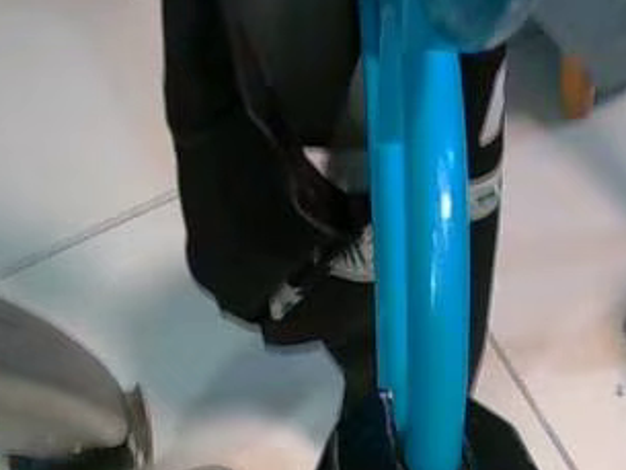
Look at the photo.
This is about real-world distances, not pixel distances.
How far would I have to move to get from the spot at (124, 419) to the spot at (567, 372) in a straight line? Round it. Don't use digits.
fifty centimetres

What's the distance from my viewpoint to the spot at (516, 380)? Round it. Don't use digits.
eighty-three centimetres

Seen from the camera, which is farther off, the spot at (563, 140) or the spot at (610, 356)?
the spot at (563, 140)

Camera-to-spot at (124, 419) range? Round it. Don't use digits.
fifty-one centimetres

